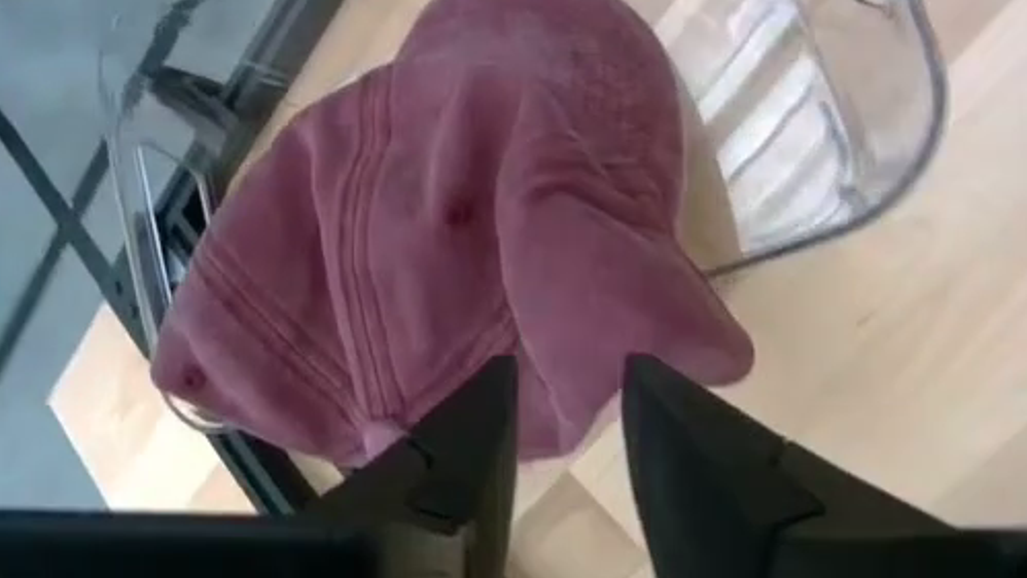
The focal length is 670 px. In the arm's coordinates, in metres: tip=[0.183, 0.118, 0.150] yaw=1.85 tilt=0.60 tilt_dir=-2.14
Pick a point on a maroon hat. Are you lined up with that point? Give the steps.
Maroon hat: pixel (445, 223)
Going straight down, the gripper lands at: (614, 372)
Error right in the image ≈ -0.049 m
Error up in the image ≈ 0.039 m
Image right, in the arm's axes = (cos(yaw), sin(yaw)) = (cos(1.85), sin(1.85)) = (-0.276, 0.961)
Image up, in the arm's axes = (-sin(yaw), cos(yaw)) = (-0.961, -0.276)
Move = error right × image right + error up × image up = -0.049 × (-0.276, 0.961) + 0.039 × (-0.961, -0.276) = (-0.024, -0.058) m
New position = tip + move = (0.183, 0.118) + (-0.024, -0.058) = (0.159, 0.060) m
Distance to move = √((-0.024)² + (-0.058)²) = 0.063 m
Lined up (within 0.02 m)? 0.063 ≥ 0.02, so no
